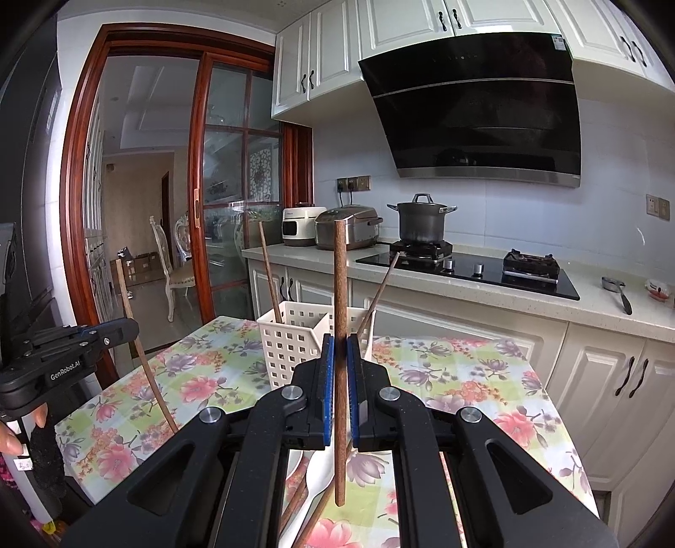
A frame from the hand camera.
<question>Which has more distance from the camera: the spot at column 516, row 376 or the spot at column 496, row 82?</question>
<answer>The spot at column 496, row 82</answer>
<question>Which has more distance from the camera: the spot at column 294, row 213 or the spot at column 167, row 344?</question>
<answer>The spot at column 167, row 344</answer>
<question>Which has more distance from the camera: the spot at column 435, row 461 or the spot at column 384, row 271?</question>
<answer>The spot at column 384, row 271</answer>
<question>Estimate, in the real 3D scene, the distance from the spot at column 496, row 82 to the spot at column 384, row 271. I need it in meters.</question>
<answer>~0.870 m</answer>
<question>depth from camera for the spot at column 447, row 261
I need it in meters.</question>
<answer>~0.793 m</answer>
<question>What's the length of the vector from the spot at column 435, row 461 to the spot at column 516, row 376, in meters?</question>
<answer>~0.495 m</answer>
